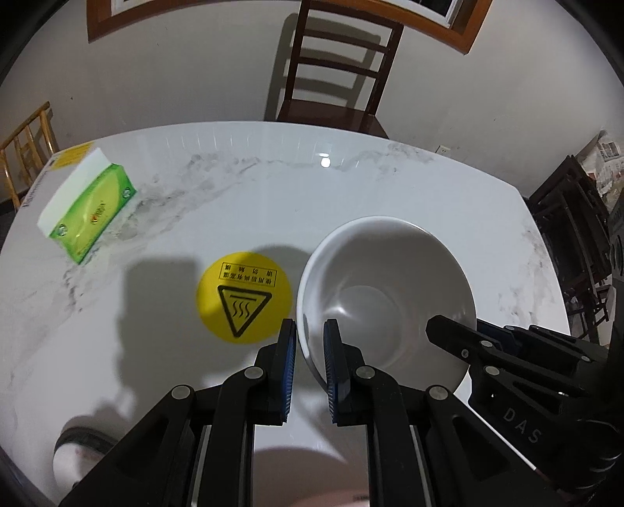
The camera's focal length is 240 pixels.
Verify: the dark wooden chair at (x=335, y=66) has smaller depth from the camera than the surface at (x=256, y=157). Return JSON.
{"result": false}
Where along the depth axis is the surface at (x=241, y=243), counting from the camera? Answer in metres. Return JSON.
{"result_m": 0.260}
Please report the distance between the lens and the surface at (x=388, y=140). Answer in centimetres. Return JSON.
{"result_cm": 41.7}
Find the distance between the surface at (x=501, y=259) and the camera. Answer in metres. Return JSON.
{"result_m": 0.330}
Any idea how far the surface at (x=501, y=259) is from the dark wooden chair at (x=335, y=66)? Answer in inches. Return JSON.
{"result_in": 29.6}
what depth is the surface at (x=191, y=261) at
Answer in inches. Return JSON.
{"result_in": 9.5}
